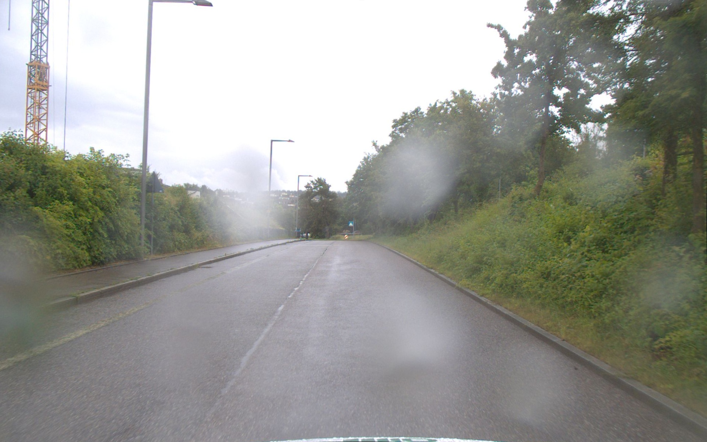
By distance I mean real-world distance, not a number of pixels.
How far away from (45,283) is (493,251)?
957 cm

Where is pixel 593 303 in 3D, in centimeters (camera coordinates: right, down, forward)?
(320, 112, 816)

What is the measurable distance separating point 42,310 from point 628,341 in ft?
28.4

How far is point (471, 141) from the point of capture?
30.9 m

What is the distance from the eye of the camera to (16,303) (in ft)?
32.0

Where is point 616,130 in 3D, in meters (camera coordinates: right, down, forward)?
(3.35, -1.07, 7.75)

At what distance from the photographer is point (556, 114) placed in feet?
71.7

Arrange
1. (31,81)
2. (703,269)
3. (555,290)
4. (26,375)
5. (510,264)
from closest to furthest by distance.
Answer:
(26,375) → (703,269) → (555,290) → (510,264) → (31,81)

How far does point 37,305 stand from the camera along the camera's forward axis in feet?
31.9

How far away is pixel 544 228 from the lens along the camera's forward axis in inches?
534

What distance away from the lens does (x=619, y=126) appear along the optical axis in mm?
7851

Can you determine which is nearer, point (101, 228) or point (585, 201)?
point (585, 201)

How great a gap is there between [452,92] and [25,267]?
94.4ft

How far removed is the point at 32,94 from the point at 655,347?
49.8 meters

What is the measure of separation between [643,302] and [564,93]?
1730 cm

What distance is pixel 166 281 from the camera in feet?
47.6

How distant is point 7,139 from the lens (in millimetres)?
15397

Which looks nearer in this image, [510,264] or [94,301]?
[94,301]

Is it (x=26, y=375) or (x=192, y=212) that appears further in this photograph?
(x=192, y=212)

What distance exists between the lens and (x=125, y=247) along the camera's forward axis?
58.0 feet

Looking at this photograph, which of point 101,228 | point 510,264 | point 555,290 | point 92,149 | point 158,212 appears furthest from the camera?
point 158,212

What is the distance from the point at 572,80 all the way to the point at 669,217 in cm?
1248

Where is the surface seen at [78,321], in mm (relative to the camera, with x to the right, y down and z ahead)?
(-4181, 1471, 8840)
